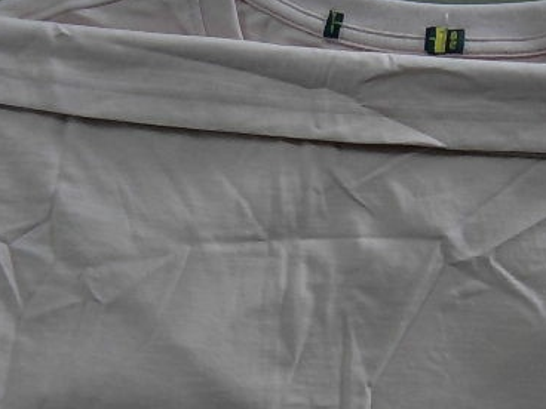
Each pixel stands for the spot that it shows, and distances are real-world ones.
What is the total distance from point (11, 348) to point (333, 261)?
6.32 inches

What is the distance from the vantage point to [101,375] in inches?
12.98

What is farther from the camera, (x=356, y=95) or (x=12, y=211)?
(x=12, y=211)

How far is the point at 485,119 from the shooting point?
11.90 inches

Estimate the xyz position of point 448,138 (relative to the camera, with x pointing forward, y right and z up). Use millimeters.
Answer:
(306, 79, 30)

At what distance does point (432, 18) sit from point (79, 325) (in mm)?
218

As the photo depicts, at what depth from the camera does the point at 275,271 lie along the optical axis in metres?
0.32

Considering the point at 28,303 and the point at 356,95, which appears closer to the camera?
the point at 356,95

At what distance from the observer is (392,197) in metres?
0.31

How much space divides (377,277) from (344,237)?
0.02 m

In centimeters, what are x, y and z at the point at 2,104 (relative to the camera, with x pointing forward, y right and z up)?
(34.5, -12.8, 4.7)

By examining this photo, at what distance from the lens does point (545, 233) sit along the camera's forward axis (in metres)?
0.30

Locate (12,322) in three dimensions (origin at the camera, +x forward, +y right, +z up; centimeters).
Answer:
(33.9, -12.4, -5.7)

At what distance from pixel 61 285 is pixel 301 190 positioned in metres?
0.12

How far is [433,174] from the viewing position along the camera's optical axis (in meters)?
0.31

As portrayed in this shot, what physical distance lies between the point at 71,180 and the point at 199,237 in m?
0.07

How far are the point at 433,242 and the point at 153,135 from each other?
0.458 ft

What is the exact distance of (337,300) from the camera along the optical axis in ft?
1.02

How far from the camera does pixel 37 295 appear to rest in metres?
0.34

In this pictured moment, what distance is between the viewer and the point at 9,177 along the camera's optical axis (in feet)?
1.12
